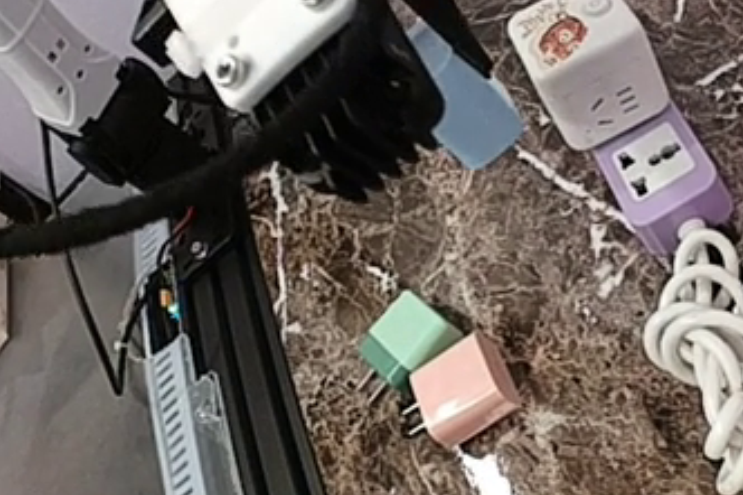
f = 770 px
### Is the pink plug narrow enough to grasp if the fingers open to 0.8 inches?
No.

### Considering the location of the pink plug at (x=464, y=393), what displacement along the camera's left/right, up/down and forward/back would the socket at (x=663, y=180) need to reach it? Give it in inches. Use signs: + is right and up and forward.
[-3.7, -4.0, 0.3]

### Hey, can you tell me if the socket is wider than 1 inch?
Yes.

